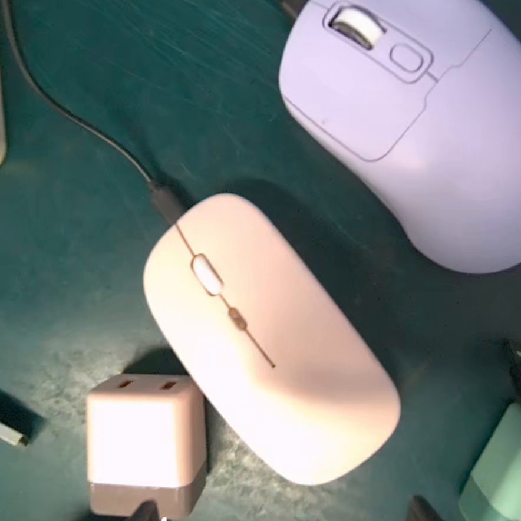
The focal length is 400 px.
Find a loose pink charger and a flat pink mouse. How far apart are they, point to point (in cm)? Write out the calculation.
Loose pink charger: at (146, 449), depth ~ 14.5 cm
Flat pink mouse: at (271, 339), depth ~ 13.9 cm
Offset in the image plane ~ 6.0 cm
Depth offset = 14.5 - 13.9 = 0.6 cm
Total distance = sqrt(offset in the image plane**2 + depth offset**2) = sqrt(6.0**2 + 0.6**2) = 6.0 cm
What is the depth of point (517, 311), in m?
0.150
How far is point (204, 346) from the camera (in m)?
0.142
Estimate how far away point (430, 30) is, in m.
0.117
